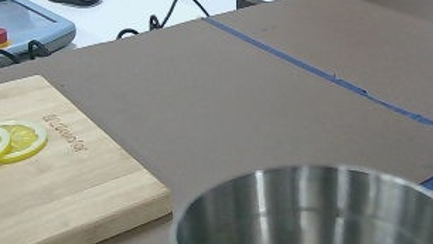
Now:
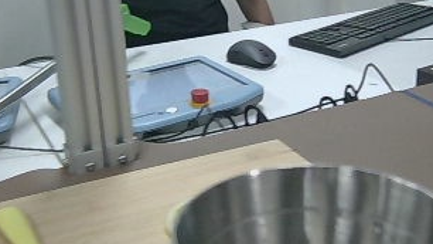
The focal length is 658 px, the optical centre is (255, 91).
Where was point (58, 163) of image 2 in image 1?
out of view
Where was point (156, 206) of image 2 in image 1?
out of view
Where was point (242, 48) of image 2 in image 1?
out of view
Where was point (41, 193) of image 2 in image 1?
out of view
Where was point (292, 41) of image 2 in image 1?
out of view
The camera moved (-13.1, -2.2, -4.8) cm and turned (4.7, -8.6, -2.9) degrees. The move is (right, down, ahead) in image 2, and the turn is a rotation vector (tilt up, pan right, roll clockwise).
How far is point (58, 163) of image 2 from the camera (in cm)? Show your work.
In image 1: out of view, so can't triangulate
Depth ~ 89.6 cm
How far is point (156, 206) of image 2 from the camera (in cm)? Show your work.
In image 1: out of view, so can't triangulate
Depth ~ 55.2 cm
